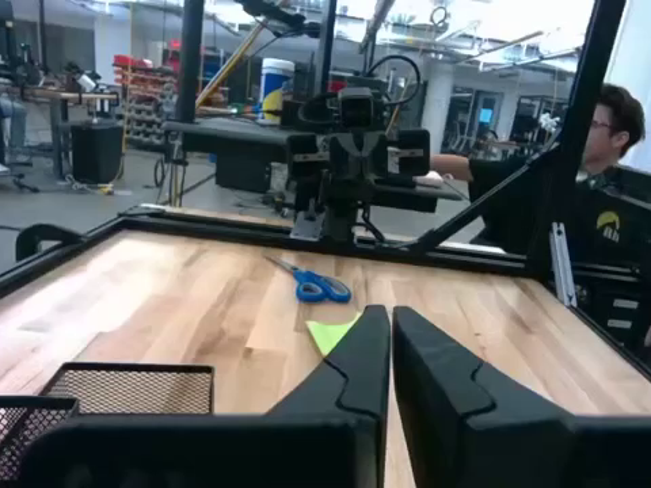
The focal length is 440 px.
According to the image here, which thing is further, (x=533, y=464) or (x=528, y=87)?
(x=528, y=87)

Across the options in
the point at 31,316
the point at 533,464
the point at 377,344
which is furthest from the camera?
the point at 31,316

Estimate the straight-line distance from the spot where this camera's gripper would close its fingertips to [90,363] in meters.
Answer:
0.301

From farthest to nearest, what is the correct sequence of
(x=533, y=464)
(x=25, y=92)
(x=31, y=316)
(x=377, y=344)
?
1. (x=25, y=92)
2. (x=31, y=316)
3. (x=377, y=344)
4. (x=533, y=464)

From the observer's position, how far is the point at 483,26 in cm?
364.3

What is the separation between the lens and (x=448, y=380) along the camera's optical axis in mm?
67

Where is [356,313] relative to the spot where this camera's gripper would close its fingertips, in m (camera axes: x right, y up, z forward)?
(0.016, -0.053, 0.347)

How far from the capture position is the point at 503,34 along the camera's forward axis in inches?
142.84

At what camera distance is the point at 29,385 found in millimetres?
314

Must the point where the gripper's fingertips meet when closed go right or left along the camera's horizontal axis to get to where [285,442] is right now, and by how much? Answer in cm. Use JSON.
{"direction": "left", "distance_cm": 2.0}

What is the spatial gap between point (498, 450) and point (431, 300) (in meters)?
0.468

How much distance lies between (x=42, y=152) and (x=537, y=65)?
158.59 inches

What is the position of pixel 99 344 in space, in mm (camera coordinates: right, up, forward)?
(-182, -82, 363)

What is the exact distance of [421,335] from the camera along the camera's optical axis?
0.085m

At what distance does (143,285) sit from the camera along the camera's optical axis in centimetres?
45.6

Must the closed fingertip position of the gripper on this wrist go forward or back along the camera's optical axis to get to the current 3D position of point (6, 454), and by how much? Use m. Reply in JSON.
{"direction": "forward", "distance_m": 0.144}

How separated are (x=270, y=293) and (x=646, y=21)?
3829mm

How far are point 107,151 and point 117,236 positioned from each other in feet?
10.443

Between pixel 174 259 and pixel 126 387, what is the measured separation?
218 mm

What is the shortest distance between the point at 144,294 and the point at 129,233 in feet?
0.551

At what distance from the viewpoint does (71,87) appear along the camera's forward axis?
3.444m

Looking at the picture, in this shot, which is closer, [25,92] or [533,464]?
[533,464]

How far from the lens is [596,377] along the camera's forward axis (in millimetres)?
392

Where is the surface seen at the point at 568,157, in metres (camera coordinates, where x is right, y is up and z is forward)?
(0.385, 0.136, 0.671)

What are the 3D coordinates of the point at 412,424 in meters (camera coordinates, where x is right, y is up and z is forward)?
(0.017, -0.035, 0.083)

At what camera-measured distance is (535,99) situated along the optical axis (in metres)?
3.674

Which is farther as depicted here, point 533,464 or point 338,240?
point 338,240
